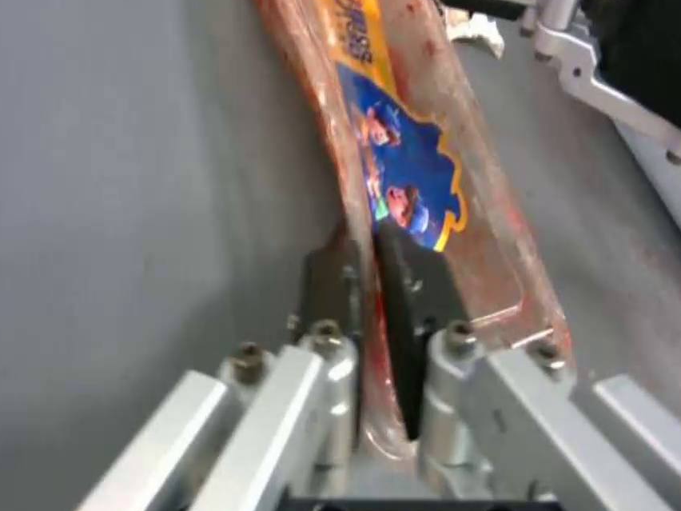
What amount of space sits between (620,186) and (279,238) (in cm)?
30.7

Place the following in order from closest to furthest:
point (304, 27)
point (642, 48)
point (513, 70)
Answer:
point (642, 48), point (304, 27), point (513, 70)

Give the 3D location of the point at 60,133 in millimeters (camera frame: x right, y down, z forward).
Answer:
(-81, -26, 109)

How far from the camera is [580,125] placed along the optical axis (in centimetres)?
32.4

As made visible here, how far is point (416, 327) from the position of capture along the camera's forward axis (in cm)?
9.9

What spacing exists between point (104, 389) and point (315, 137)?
0.103 m

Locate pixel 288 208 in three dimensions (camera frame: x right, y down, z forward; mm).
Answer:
(-19, -13, 140)

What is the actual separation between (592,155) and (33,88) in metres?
0.352

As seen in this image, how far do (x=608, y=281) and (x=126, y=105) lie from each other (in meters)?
0.267

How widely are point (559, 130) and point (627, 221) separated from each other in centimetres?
7.1

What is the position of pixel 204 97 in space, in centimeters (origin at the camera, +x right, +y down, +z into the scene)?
(-5.0, -4.3, 14.0)

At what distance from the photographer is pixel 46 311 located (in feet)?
0.302

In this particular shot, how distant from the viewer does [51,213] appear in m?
0.101

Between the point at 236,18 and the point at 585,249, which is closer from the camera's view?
the point at 236,18

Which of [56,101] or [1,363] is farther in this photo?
[56,101]

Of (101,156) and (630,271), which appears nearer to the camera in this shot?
(101,156)

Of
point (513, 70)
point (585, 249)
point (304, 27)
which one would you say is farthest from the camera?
point (513, 70)

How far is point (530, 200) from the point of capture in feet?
0.760

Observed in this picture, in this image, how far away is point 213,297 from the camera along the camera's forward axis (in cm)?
11.4

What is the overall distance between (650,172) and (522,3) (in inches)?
12.18

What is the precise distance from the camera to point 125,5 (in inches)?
5.44

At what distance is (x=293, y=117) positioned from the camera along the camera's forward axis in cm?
15.9

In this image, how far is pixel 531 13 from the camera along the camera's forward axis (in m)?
0.127
